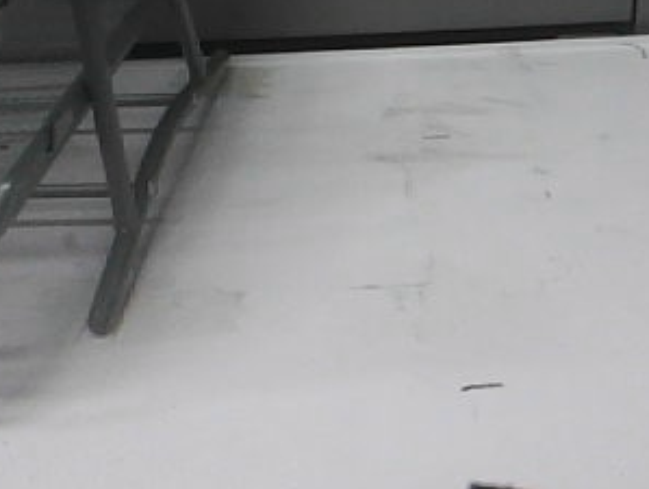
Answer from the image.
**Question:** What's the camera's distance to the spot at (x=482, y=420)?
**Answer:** Approximately 366 mm.

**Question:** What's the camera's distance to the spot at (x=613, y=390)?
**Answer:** Approximately 371 mm.

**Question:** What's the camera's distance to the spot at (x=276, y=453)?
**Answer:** Approximately 365 mm.

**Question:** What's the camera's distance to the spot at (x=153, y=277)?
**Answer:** Approximately 472 mm.

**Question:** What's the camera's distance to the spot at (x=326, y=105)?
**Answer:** Approximately 609 mm.

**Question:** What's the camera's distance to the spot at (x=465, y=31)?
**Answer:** Approximately 666 mm.

